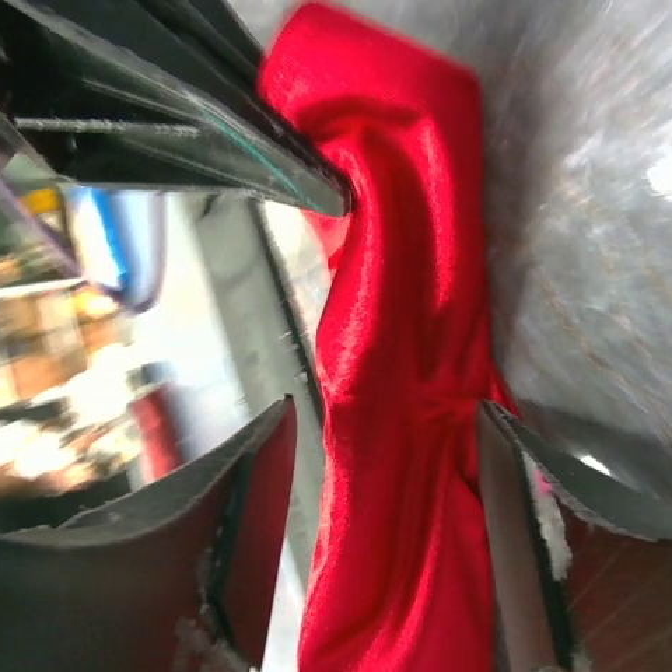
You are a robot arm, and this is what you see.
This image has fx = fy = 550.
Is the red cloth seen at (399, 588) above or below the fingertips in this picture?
below

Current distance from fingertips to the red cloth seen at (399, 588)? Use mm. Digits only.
55

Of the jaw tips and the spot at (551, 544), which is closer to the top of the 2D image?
the jaw tips

